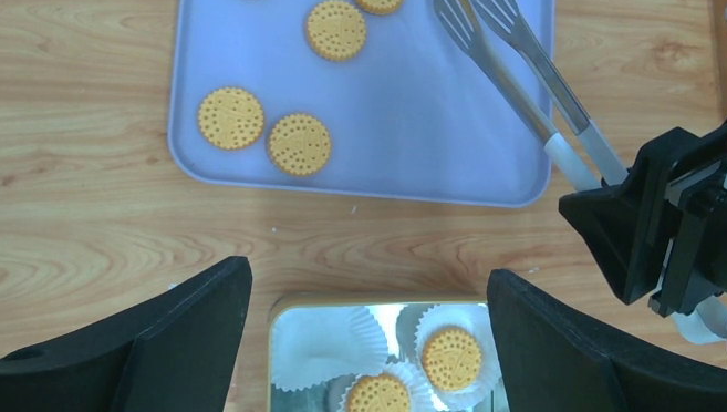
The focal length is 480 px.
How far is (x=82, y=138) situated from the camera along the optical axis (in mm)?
347

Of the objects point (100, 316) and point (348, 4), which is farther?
point (348, 4)

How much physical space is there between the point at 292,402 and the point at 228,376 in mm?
233

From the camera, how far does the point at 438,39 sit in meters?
0.405

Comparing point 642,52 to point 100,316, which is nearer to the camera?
point 100,316

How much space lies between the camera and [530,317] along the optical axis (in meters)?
0.108

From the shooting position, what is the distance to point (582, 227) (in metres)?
0.286

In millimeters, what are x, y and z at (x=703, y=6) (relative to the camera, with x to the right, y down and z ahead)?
(337, -198, 467)

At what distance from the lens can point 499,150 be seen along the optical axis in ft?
1.339

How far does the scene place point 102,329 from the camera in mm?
88

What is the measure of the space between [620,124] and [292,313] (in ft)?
1.114

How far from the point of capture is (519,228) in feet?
1.343

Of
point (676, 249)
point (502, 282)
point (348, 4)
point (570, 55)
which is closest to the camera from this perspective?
point (502, 282)

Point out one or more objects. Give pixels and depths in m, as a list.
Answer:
- lavender tray [412, 109]: 0.395 m
- gold-rimmed tin [380, 301]: 0.355 m

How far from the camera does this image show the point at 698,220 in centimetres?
18.6

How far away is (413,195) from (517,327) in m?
0.275

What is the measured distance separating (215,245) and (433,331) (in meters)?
0.181

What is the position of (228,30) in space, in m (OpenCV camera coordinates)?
(-0.104, -0.136, 0.371)
